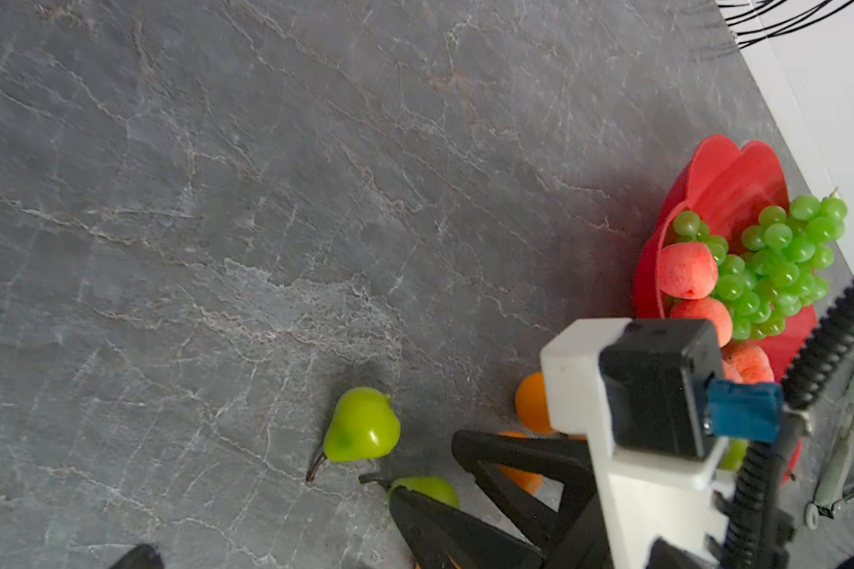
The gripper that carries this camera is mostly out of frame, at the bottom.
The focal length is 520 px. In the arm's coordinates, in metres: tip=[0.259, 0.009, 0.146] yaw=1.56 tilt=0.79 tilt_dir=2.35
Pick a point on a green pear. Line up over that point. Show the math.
Green pear: pixel (363, 436)
Going straight down, the gripper lands at: (207, 424)
Gap right in the picture ≈ 0.057 m
Gap up in the picture ≈ -0.007 m
Picture right, in the arm's axes = (cos(yaw), sin(yaw)) = (cos(1.56), sin(1.56)) = (0.011, 1.000)
Picture up, in the arm's axes = (-sin(yaw), cos(yaw)) = (-1.000, 0.011)
Move = gap right × picture right + gap up × picture up = 0.057 × (0.011, 1.000) + (-0.007) × (-1.000, 0.011) = (0.008, 0.057) m
New position = tip + move = (0.259, 0.009) + (0.008, 0.057) = (0.267, 0.066) m
Distance to move = √(0.008² + 0.057²) = 0.058 m
Lined up before the move (within 0.02 m)? 0.058 ≥ 0.02, so no
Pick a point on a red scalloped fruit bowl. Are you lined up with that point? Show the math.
Red scalloped fruit bowl: pixel (732, 179)
Going straight down, the gripper lands at: (207, 424)
Gap right in the picture ≈ 0.396 m
Gap up in the picture ≈ 0.137 m
Picture right, in the arm's axes = (cos(yaw), sin(yaw)) = (cos(1.56), sin(1.56)) = (0.011, 1.000)
Picture up, in the arm's axes = (-sin(yaw), cos(yaw)) = (-1.000, 0.011)
Move = gap right × picture right + gap up × picture up = 0.396 × (0.011, 1.000) + 0.137 × (-1.000, 0.011) = (-0.133, 0.398) m
New position = tip + move = (0.259, 0.009) + (-0.133, 0.398) = (0.126, 0.407) m
Distance to move = √((-0.133)² + 0.398²) = 0.420 m
Lined up (within 0.02 m)? 0.420 ≥ 0.02, so no
